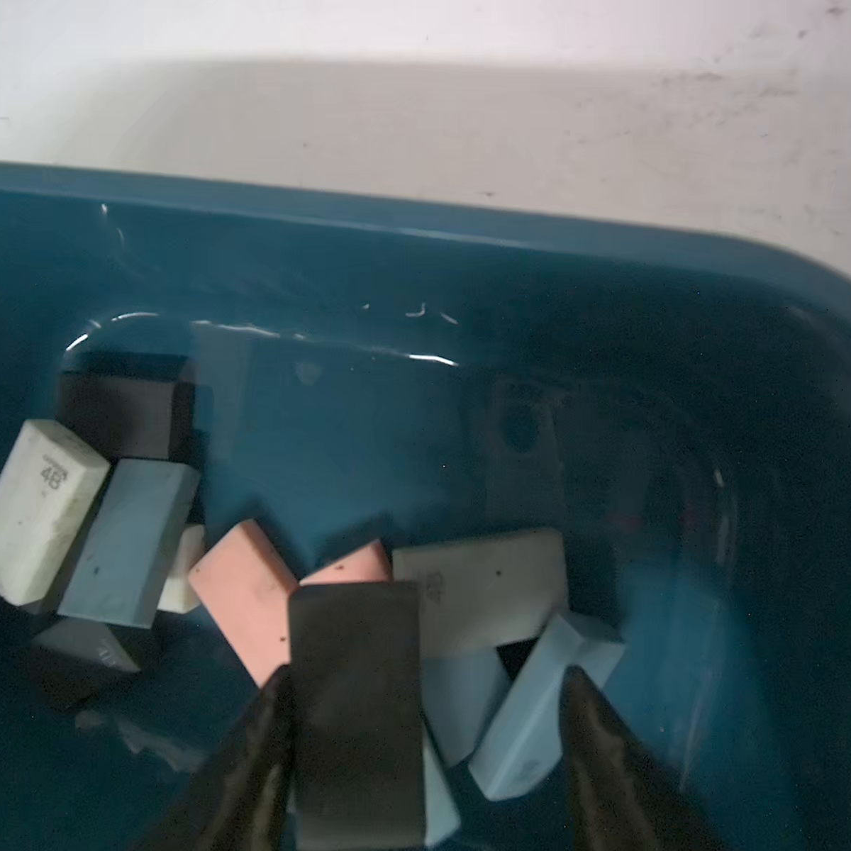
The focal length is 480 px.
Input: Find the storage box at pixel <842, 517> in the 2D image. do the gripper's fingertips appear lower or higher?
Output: In the 2D image, the gripper's fingertips appear lower than the storage box at pixel <842, 517>.
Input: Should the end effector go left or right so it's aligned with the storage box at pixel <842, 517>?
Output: right
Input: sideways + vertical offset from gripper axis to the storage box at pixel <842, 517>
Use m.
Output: It's 0.077 metres right and 0.034 metres up in the gripper's frame.
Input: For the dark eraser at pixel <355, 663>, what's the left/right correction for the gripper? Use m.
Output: Just about 0.012 metres left.
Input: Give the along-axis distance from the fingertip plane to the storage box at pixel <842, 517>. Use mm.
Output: About 10 millimetres along the axis.
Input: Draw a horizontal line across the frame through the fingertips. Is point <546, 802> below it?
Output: Yes.
